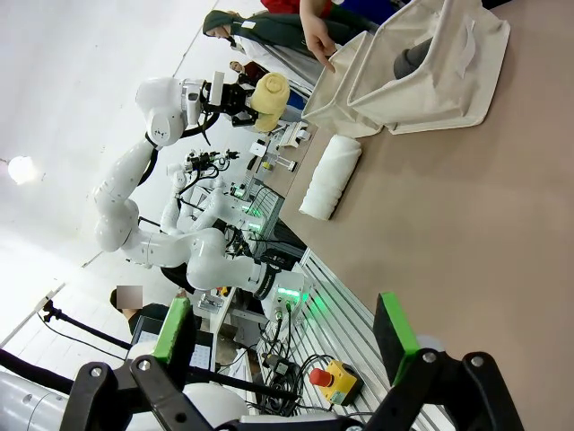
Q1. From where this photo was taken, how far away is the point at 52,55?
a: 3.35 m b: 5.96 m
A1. a

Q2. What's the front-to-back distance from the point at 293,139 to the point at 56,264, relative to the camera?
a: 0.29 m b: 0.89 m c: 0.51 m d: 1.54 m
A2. b

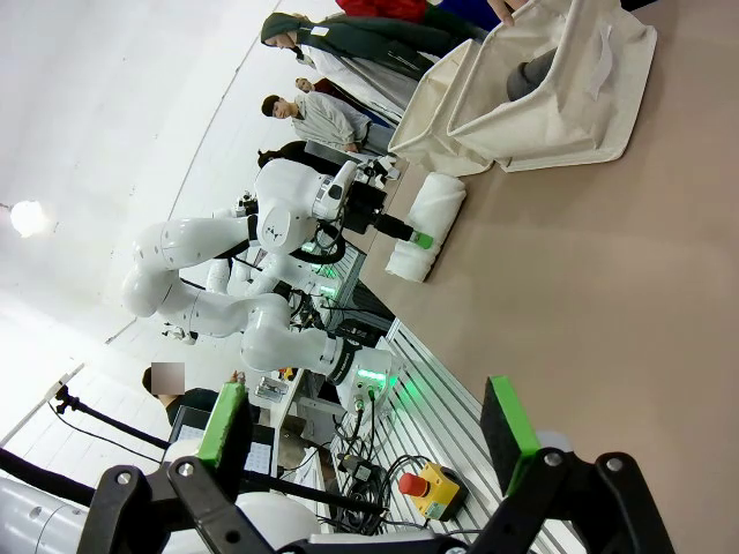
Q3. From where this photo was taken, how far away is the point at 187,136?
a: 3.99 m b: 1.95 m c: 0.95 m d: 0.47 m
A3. a

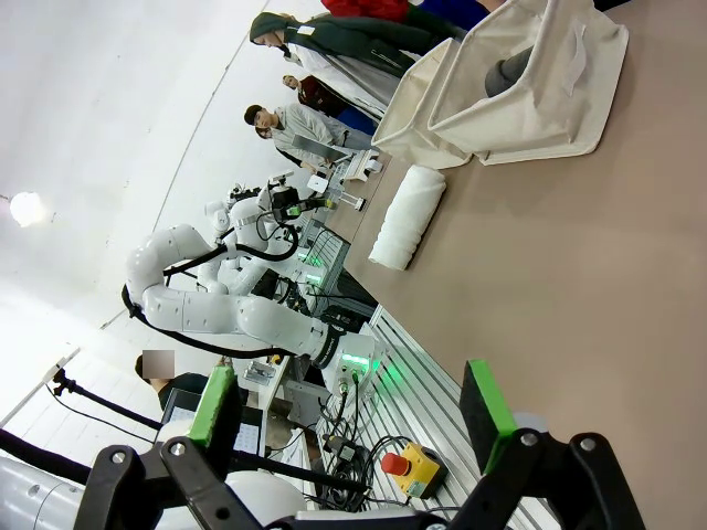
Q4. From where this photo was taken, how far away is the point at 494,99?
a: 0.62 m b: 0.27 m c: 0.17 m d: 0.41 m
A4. d

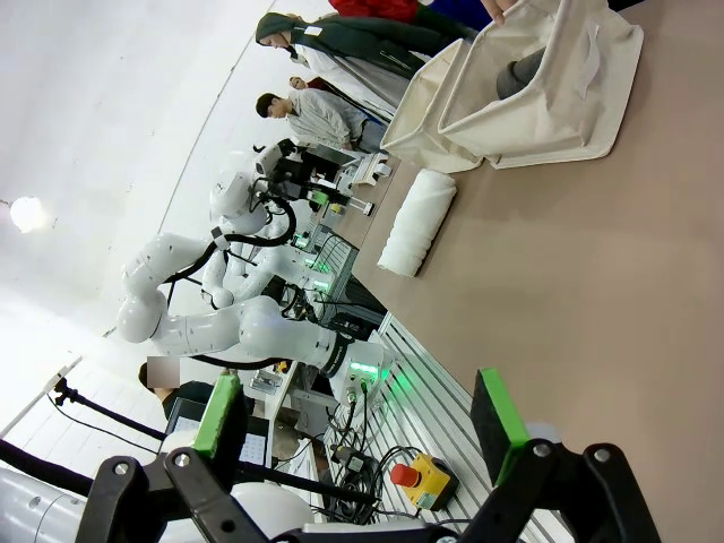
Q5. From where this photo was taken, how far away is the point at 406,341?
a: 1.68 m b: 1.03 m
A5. b

